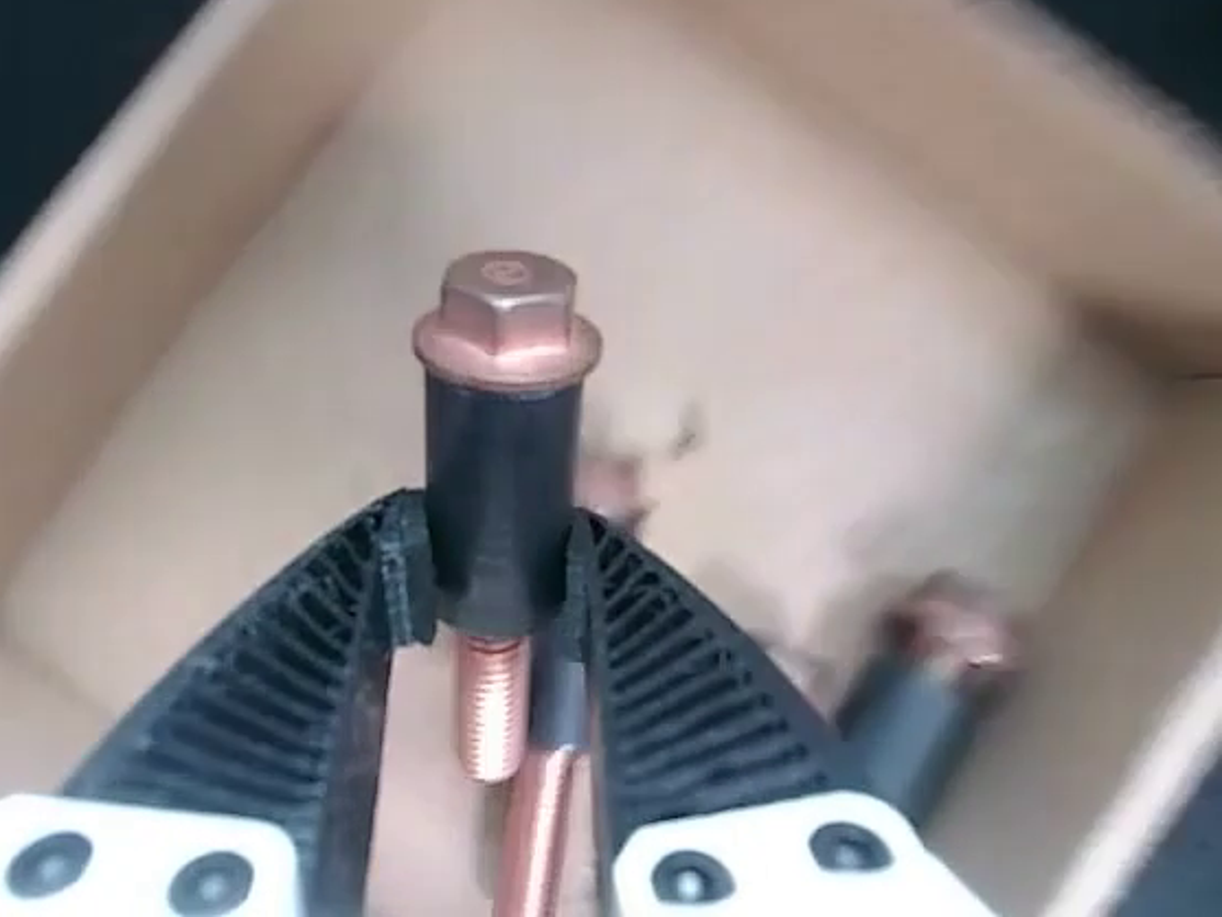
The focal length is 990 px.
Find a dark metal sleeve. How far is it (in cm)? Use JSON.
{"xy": [503, 450], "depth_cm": 11.5}
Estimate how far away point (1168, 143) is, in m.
0.129
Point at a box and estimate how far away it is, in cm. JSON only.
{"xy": [887, 238], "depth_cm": 16.5}
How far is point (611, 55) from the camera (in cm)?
16.8
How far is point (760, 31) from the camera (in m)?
0.157
